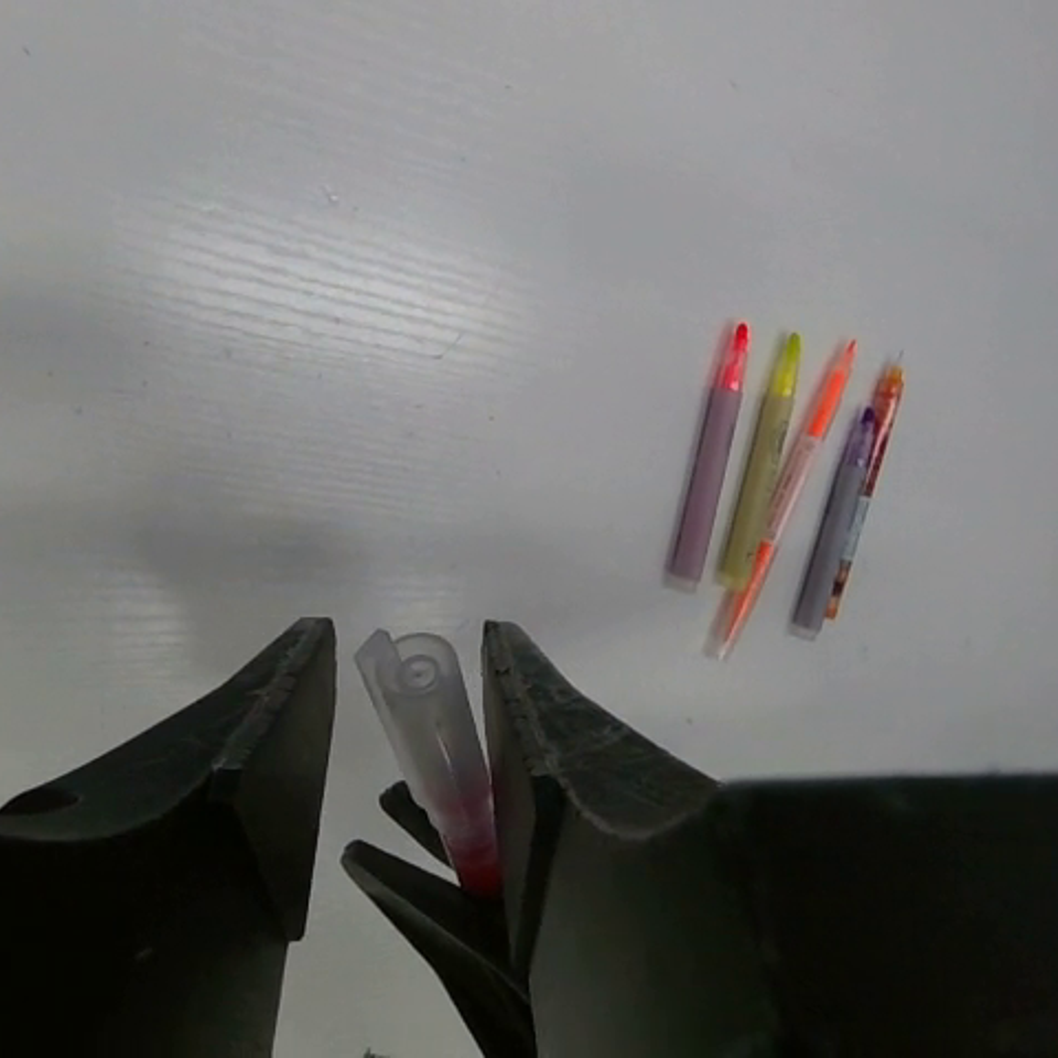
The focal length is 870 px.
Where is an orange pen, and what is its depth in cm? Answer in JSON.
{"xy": [814, 430], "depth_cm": 36.0}
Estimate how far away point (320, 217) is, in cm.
24.4
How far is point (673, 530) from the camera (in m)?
0.340
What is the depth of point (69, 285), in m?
0.218
